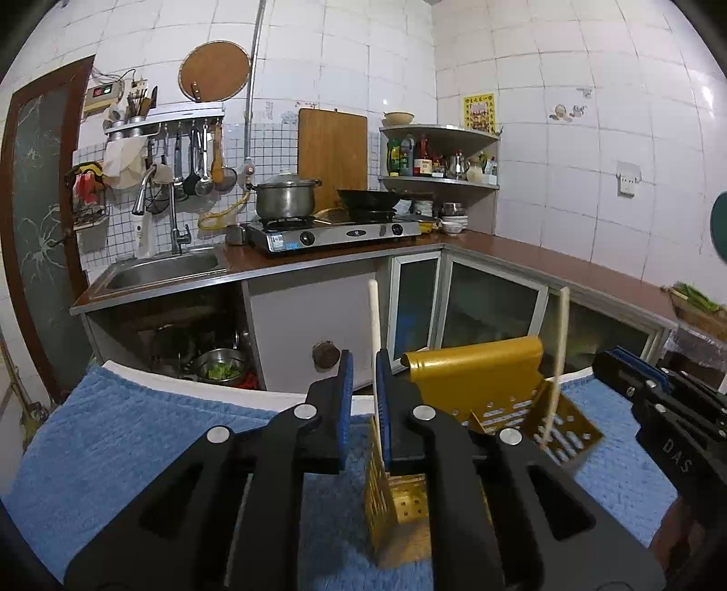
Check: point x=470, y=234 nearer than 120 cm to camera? nope
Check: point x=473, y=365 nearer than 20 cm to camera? yep
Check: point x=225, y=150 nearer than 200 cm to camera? yep
